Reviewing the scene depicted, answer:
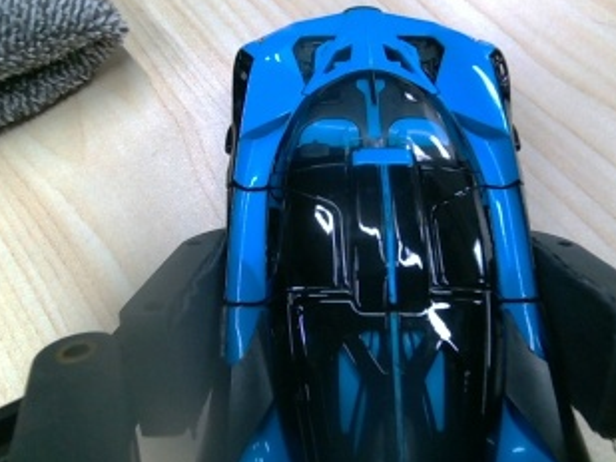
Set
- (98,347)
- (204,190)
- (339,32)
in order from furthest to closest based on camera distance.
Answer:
(204,190) > (339,32) > (98,347)

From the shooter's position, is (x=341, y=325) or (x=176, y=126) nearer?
(x=341, y=325)

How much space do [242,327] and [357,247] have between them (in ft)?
0.076

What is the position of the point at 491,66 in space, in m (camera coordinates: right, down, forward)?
(0.039, -0.035, 0.088)

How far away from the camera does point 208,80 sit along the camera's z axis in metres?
0.135

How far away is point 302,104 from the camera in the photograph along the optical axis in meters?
0.087

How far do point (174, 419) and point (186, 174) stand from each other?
7.2 centimetres

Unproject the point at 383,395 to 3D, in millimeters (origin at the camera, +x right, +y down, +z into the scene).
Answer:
(11, 24, 64)

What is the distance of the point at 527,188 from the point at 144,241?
10.3cm

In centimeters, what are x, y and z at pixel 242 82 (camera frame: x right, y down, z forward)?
(-1.4, -3.2, 9.4)

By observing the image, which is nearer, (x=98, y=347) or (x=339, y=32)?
(x=98, y=347)

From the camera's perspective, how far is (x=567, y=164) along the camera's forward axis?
0.381 feet

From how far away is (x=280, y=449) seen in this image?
6.4cm

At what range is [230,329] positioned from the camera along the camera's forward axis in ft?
0.241

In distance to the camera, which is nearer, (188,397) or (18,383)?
(188,397)

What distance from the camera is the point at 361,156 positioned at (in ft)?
0.253

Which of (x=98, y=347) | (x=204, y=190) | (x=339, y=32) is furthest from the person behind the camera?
(x=204, y=190)

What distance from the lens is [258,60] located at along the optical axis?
0.094 m

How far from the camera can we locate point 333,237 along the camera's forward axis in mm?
72

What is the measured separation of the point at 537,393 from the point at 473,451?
1.3 cm

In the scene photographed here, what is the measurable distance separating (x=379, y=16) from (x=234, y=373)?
0.260 feet

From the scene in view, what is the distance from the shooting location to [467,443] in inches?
2.46
